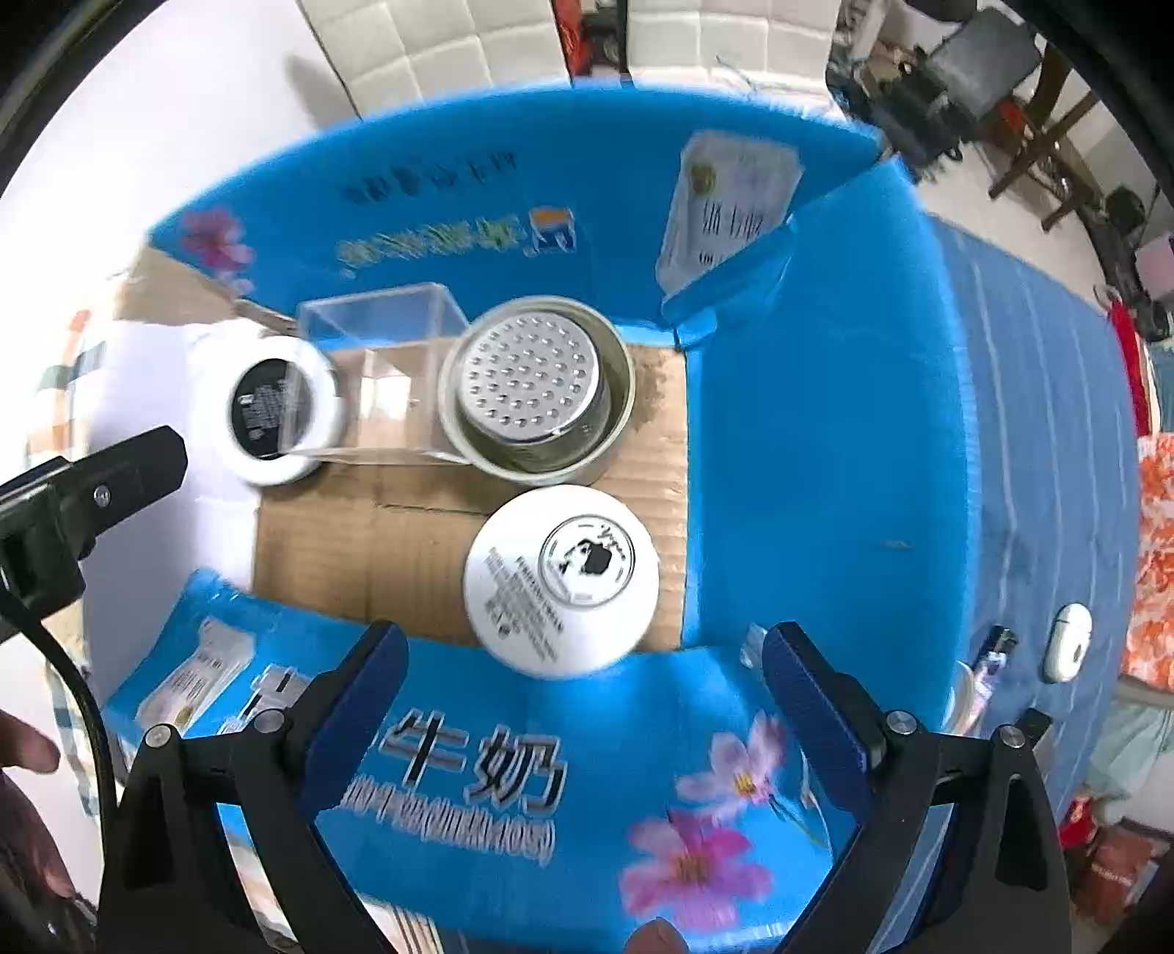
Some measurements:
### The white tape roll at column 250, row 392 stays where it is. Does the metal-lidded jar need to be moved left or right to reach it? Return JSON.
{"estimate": "left"}

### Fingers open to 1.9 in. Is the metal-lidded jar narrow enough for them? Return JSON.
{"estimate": false}

